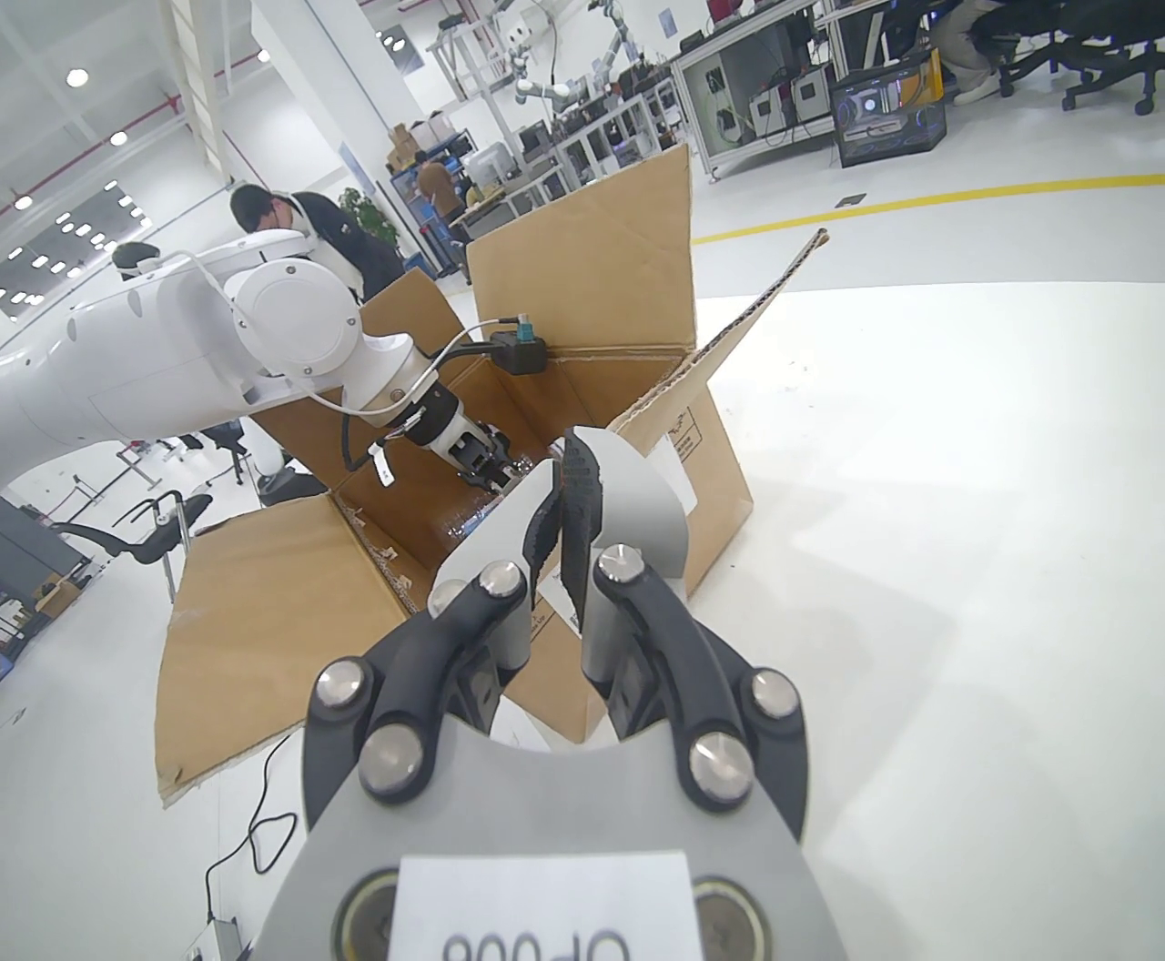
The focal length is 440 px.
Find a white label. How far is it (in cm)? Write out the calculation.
Pixel: (596, 905)
Opposite edges: (395, 906), (693, 906)
Size in pixels = 693 − 395 = 298 px
Real size ≈ 3.3 cm
Distance from the camera = focal length × real size / size in pixels = 440 × 3.3 / 298 = 4.9 cm
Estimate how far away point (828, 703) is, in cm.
25.3
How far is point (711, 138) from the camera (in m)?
3.417
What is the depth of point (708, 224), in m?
2.883
